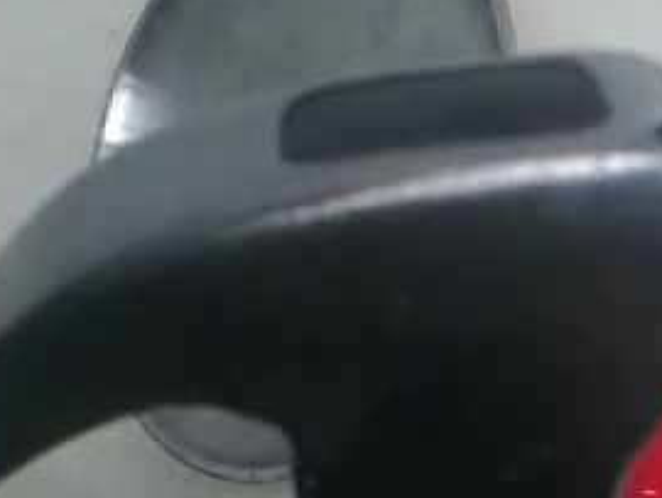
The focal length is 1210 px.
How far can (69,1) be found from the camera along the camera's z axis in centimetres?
54.0

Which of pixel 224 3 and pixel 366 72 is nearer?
pixel 366 72

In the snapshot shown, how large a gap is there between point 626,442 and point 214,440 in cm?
32.6

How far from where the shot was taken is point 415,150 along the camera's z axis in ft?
0.251

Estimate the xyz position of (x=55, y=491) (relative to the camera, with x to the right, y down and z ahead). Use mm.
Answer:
(-109, 97, 490)

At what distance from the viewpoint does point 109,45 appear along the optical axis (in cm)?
51.2

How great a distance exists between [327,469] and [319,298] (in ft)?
0.049

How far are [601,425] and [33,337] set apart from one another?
3.9 centimetres

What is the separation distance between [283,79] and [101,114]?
0.119 meters

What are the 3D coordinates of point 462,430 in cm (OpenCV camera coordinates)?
(0.9, 1.2, 8.2)

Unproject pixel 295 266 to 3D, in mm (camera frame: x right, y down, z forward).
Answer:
(-2, 1, 76)

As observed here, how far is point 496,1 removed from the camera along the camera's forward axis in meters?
0.336

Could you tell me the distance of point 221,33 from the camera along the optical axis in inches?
17.19

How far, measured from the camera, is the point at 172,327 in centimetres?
7.8

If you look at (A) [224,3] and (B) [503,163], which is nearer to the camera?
(B) [503,163]

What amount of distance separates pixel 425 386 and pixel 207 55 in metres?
0.372

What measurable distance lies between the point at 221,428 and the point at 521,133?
13.22 inches

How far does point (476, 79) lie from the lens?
8.3 cm

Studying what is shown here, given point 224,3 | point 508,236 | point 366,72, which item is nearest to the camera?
point 508,236

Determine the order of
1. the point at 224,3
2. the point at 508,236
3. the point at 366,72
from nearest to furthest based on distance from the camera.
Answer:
the point at 508,236 → the point at 366,72 → the point at 224,3

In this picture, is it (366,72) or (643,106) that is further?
(366,72)

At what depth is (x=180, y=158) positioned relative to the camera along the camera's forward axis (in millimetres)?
86

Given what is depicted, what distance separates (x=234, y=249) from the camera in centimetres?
7.6
